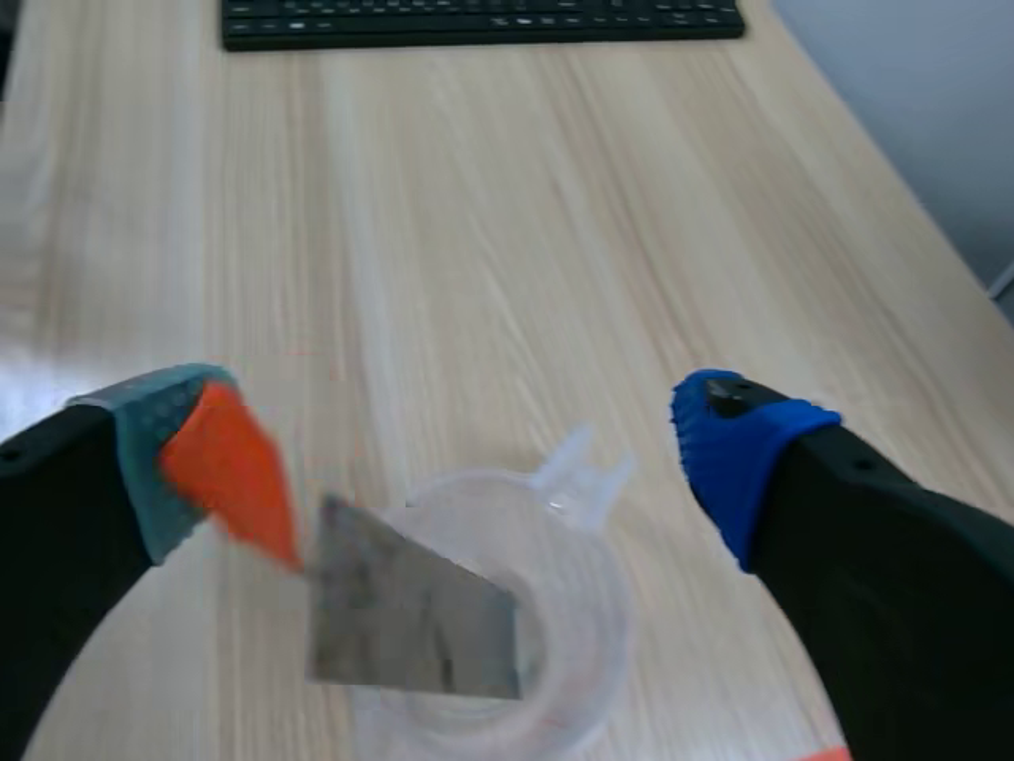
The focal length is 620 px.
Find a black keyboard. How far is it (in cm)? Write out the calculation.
Position in the image: (255, 24)
Opposite edges: (222, 25), (743, 25)
Size in pixels = 743 - 222 = 521 px
Physical size ~ 40.6 cm
Distance = focal length * physical size / size in pixels = 620 * 40.6 / 521 = 48.3 cm
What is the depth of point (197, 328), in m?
0.330
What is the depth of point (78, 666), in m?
0.250
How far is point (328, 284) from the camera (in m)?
0.353
